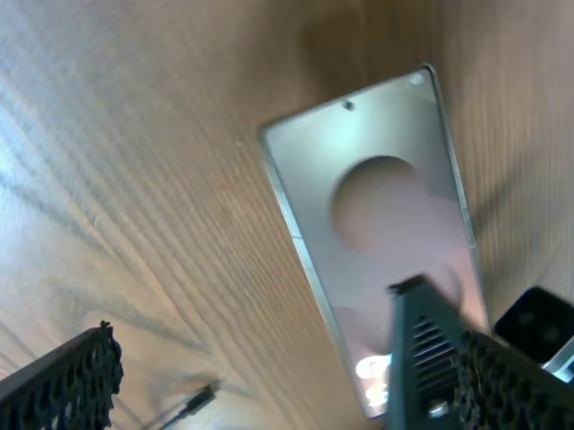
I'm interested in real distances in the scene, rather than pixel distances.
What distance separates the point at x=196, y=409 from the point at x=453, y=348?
From the point at x=196, y=409 to the point at x=453, y=348 it is 9.1 in.

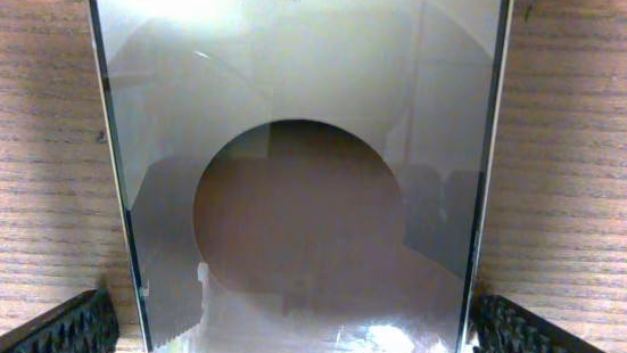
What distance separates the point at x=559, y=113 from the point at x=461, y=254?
From the point at x=559, y=113 to the point at x=461, y=254 it is 1.5 in.

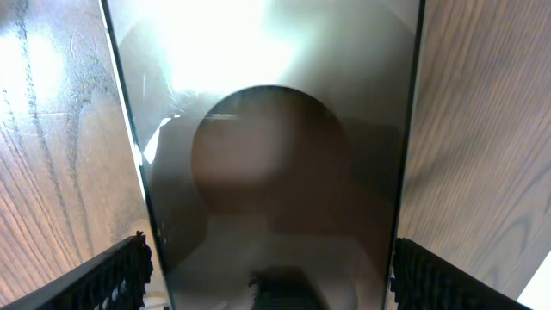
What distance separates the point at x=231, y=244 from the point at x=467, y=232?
From the point at x=231, y=244 to the point at x=467, y=232 it is 12.3 in.

